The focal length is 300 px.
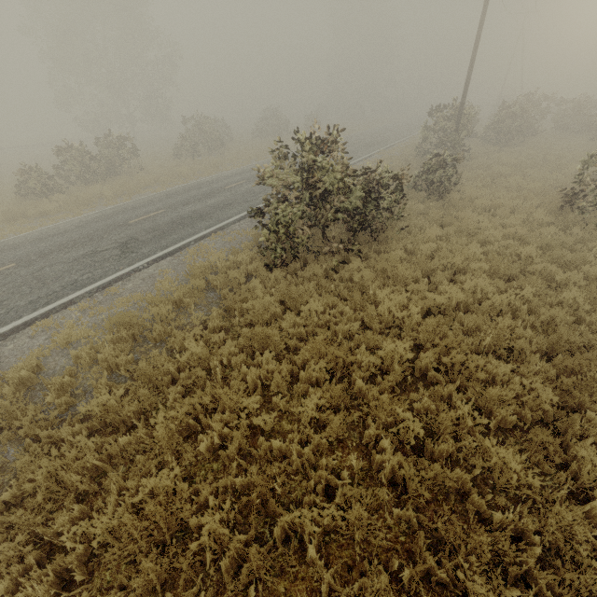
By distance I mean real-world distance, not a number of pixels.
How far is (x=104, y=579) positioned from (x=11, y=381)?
390 cm

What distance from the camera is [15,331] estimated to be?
6973 mm

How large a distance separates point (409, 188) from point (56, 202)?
60.6 ft

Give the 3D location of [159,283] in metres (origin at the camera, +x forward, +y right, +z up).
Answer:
(8.61, -4.02, 0.44)

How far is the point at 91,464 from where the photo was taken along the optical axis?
4270mm

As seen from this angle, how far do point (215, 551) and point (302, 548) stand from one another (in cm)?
105

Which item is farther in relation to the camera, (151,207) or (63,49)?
(63,49)

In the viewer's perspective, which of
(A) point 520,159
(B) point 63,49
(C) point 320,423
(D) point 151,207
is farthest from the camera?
(B) point 63,49

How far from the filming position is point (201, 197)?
15188mm

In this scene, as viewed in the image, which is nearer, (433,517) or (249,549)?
(249,549)

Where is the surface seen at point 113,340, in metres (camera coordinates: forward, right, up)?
(6.38, -3.96, -0.91)

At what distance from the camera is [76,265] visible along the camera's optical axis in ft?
30.8

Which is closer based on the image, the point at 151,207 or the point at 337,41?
the point at 151,207

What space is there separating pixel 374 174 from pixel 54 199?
17.0 meters

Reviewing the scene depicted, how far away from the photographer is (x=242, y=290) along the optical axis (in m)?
7.35

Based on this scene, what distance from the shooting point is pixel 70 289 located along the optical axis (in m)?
8.27

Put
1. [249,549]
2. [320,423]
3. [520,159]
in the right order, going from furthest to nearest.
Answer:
[520,159] → [320,423] → [249,549]

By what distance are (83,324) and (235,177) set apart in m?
14.2

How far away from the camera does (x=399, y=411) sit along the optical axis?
446cm

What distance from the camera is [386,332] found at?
660 cm

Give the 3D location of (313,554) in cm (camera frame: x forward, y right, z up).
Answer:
(330, 17, -283)

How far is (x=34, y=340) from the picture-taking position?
22.2 ft

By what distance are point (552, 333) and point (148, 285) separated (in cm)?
972
